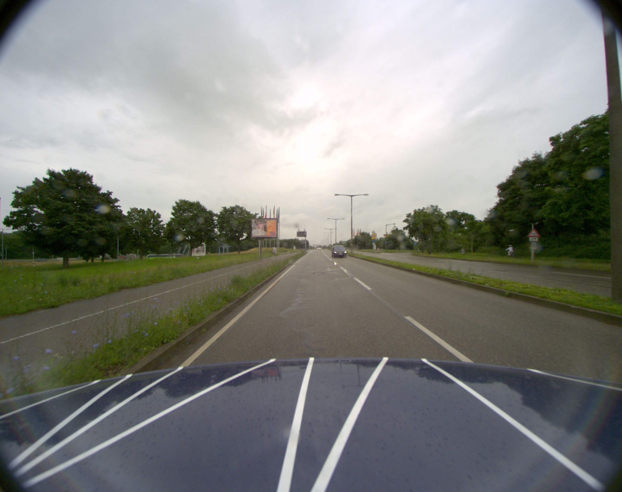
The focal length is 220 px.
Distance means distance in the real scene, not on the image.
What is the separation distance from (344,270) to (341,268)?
169 centimetres

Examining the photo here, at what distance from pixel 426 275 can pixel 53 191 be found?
46.9 metres

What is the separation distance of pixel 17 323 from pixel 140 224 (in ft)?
170

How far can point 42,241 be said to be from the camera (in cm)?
3044

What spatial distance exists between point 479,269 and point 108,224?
47212 mm

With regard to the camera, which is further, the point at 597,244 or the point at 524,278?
the point at 597,244

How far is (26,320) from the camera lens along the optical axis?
481cm

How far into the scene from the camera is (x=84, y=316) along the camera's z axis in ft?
16.8

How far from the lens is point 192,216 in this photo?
49581 millimetres

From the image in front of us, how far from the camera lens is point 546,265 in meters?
16.7

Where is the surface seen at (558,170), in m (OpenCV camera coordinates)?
(18.66, -5.87, 16.58)

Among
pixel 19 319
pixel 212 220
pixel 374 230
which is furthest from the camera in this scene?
pixel 374 230

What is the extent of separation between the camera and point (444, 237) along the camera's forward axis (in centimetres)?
4503

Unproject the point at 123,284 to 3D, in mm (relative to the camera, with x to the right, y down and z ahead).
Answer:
(-7551, 1437, 8750)

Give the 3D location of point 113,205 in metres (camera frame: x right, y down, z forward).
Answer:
(-34.31, -7.47, 37.70)

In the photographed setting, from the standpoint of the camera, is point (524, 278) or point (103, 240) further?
point (103, 240)

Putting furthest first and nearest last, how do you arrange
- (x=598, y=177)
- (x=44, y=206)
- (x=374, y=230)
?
(x=374, y=230)
(x=44, y=206)
(x=598, y=177)

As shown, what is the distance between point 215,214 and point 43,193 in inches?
1102

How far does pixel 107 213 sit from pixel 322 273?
125 ft

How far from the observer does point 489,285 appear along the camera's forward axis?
7.37m

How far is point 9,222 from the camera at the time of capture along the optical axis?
2790 cm

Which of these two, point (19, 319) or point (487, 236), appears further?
point (487, 236)

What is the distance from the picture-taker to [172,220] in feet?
163
